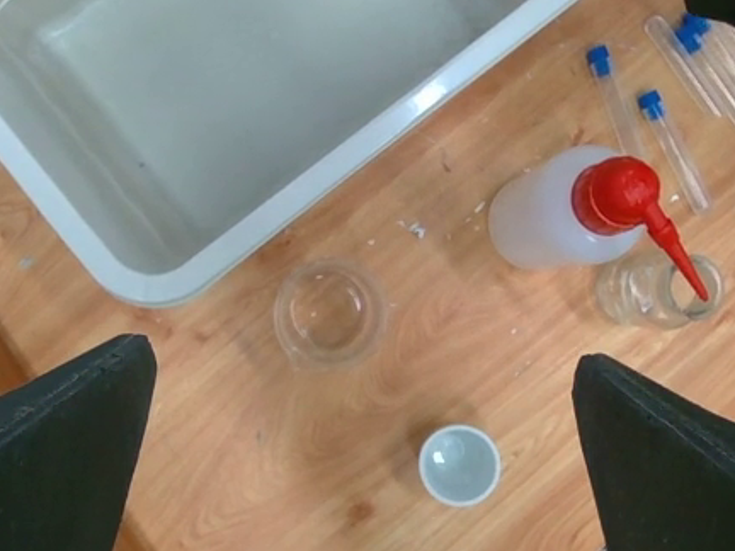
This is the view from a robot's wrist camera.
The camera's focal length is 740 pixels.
Locate the squeeze bottle relative to the gripper fingertips. Express the answer as x, y, z in mm on the camera axes x right, y down, z forward. -> (98, -44, 191)
Output the position of the white cup minus the position of the fingertips, along camera axes x right, y down, z forward, in mm. -> (55, 88, 271)
Could you estimate the x, y, z coordinates of the red nozzle relative to the camera? I'd like them in mm, and the axes are x right, y down, z forward. -> (108, -34, 311)
Tell me the x, y and z of the test tube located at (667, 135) as seen from the camera, in mm, with x right, y down, z forward. -> (193, -83, 464)
